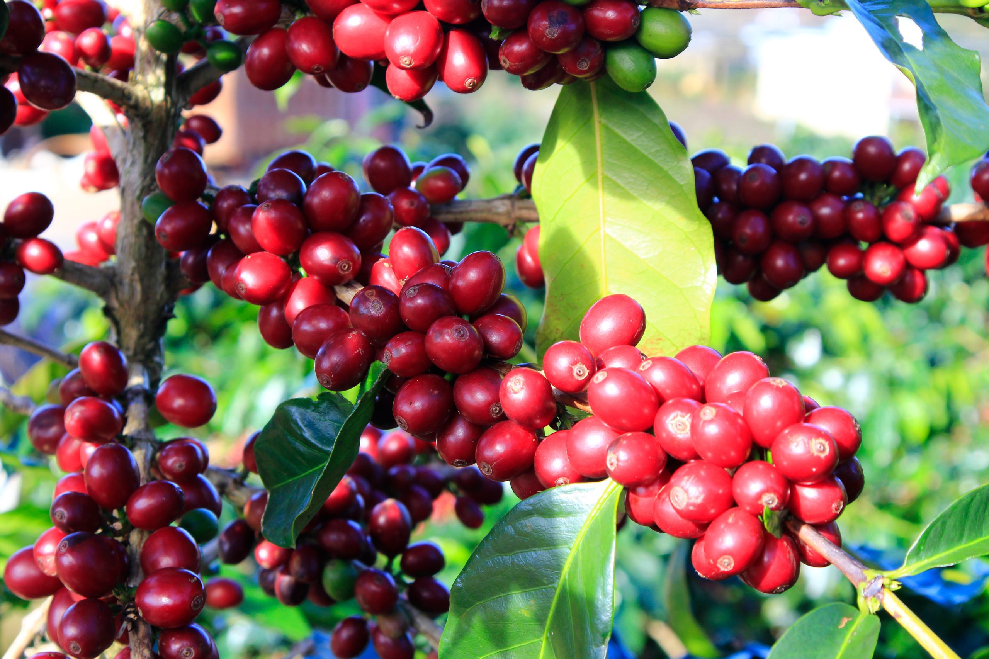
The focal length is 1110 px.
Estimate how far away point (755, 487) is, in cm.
23.1
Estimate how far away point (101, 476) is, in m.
0.30
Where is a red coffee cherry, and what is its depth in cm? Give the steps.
Pixel: (804, 453)
Edge pixels: (772, 449), (837, 456)
Apparent span = √((837 − 772)² + (456 − 449)²) = 65 px
Actual span ≈ 1.3 cm
Depth = focal length × actual span / apparent span = 1110 × 1.3 / 65 = 22.2 cm
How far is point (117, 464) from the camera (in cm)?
30.4
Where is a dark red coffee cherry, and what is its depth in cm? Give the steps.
Pixel: (505, 450)
Edge pixels: (481, 470), (532, 432)
Apparent span = √((532 − 481)² + (470 − 432)²) = 64 px
Actual span ≈ 1.5 cm
Depth = focal length × actual span / apparent span = 1110 × 1.5 / 64 = 26.0 cm
